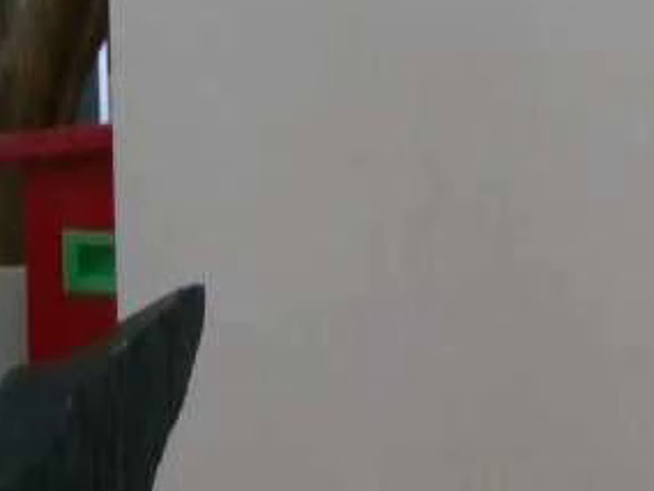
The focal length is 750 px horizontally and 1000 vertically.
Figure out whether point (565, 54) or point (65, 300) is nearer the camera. point (565, 54)
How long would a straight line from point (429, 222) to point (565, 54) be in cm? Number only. 10.3
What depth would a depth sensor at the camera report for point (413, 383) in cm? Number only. 43.4
